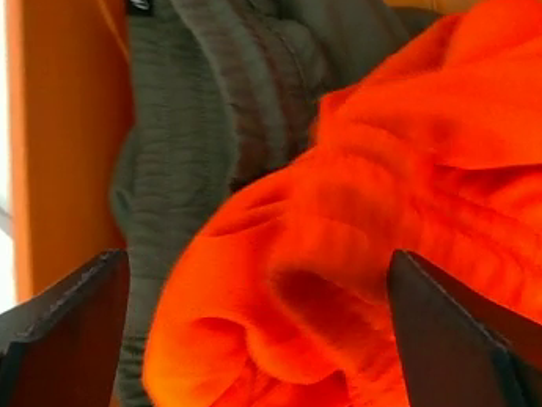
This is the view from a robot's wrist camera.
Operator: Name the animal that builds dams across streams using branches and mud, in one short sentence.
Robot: The beaver builds dams across streams.
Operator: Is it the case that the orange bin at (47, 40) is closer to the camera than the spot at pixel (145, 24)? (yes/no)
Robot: Yes.
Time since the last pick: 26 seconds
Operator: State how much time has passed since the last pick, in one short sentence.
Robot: It has been 26 seconds since the last pick.
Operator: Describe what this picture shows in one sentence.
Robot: A gripper is positioned over a bright orange-red cloth and a dark grey-green cloth lying inside an orange container.
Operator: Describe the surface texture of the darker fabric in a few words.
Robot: Ribbed and puckered, with folds
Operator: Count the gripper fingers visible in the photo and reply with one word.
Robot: Two
